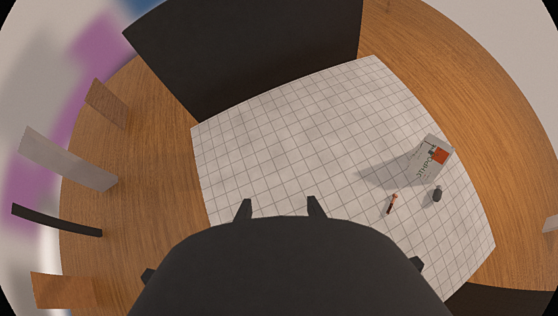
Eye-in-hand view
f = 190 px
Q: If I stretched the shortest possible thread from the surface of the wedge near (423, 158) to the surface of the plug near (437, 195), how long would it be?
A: approximately 0.6 in
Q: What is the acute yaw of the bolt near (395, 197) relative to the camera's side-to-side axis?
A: approximately 56°
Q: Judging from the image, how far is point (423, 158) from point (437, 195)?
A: approximately 3.7 in
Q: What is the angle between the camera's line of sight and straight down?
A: approximately 25°
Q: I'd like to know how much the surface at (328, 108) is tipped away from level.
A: approximately 0°
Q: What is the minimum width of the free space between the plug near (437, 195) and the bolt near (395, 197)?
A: approximately 3.8 in
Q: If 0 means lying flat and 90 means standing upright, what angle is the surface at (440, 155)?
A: approximately 58°
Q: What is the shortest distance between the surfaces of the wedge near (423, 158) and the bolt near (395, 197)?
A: approximately 2.9 in
